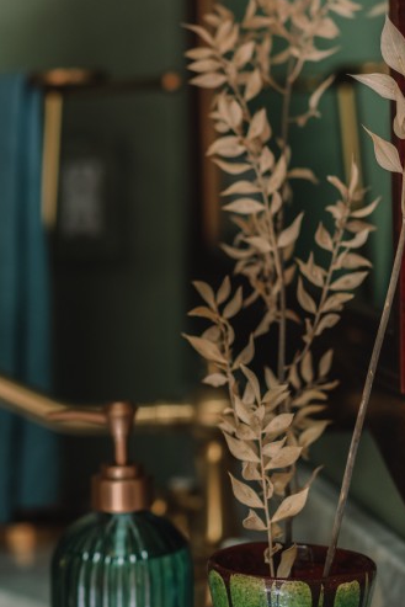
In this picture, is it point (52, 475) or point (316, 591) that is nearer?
point (316, 591)

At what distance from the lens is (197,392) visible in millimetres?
1193

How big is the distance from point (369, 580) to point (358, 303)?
25 centimetres

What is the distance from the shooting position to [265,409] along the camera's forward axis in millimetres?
693

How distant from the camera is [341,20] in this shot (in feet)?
3.09

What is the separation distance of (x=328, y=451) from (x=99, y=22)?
67cm

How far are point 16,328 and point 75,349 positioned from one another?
0.73 ft

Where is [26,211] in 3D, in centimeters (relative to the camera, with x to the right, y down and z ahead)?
(-17, -9, 131)

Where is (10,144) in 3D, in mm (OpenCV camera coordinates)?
(-181, -150, 1301)

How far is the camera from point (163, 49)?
1.56 metres

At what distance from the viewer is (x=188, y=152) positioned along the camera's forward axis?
1413mm

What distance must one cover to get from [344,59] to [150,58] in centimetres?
64

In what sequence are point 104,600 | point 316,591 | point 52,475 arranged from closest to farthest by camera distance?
point 316,591 < point 104,600 < point 52,475

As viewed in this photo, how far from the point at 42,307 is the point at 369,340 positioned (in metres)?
0.51

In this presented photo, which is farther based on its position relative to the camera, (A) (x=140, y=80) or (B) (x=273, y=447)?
(A) (x=140, y=80)

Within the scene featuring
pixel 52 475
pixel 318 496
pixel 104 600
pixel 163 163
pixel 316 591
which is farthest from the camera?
pixel 163 163

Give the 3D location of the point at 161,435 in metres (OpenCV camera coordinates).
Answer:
(-0.04, 0.15, 1.54)

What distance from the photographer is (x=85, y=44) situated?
5.03ft

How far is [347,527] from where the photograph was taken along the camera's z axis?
918 mm

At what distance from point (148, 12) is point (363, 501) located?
2.51 feet

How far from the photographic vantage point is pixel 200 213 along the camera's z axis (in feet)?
4.54

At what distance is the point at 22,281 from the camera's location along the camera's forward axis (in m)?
1.32
